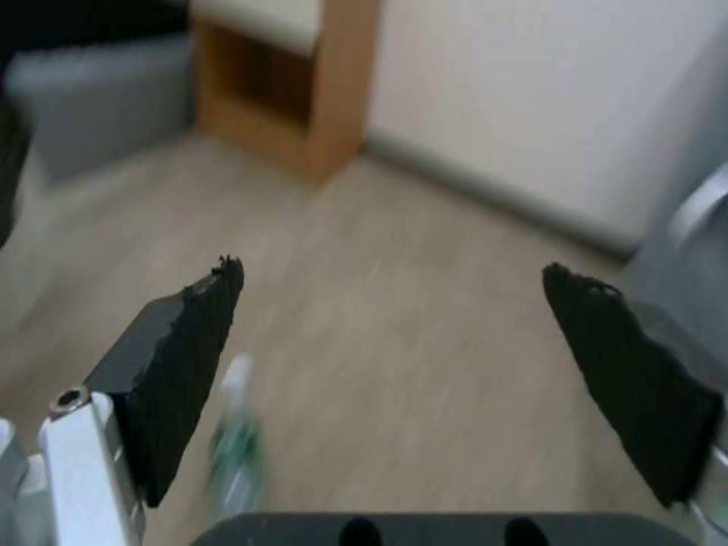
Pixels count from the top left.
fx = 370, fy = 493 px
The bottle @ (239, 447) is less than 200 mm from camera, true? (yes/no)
no
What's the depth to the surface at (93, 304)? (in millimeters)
576 mm
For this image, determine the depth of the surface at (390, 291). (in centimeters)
74 cm
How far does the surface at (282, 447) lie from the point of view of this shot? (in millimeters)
484 mm
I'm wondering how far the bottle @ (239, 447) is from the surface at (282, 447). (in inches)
3 in
